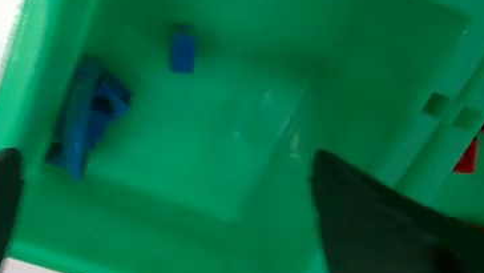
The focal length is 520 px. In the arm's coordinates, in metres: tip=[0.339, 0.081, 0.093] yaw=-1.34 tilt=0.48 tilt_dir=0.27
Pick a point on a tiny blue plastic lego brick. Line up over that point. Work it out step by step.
Tiny blue plastic lego brick: at (182, 45)
Going straight down, the gripper lands at: (176, 75)
Gap right in the image ≈ 0.002 m
Gap up in the image ≈ 0.013 m
Image right, in the arm's axes = (cos(yaw), sin(yaw)) = (cos(-1.34), sin(-1.34)) = (0.229, -0.973)
Image up, in the arm's axes = (-sin(yaw), cos(yaw)) = (0.973, 0.229)
Move = gap right × image right + gap up × image up = 0.002 × (0.229, -0.973) + 0.013 × (0.973, 0.229) = (0.013, 0.001) m
Goal = tip + move = (0.339, 0.081) + (0.013, 0.001) = (0.352, 0.082) m
Distance to move = √(0.013² + 0.001²) = 0.013 m
Lined up before moving (within 0.02 m)? 0.013 < 0.02, so yes
